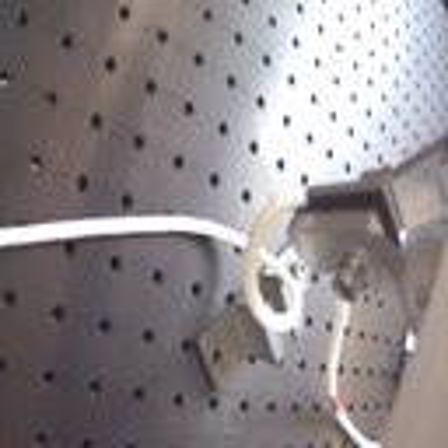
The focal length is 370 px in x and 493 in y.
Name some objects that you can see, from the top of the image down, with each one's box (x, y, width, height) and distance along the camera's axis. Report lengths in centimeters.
- white cable: [0, 217, 301, 112]; 16.3 cm
- metal bracket: [196, 304, 88, 84]; 21.6 cm

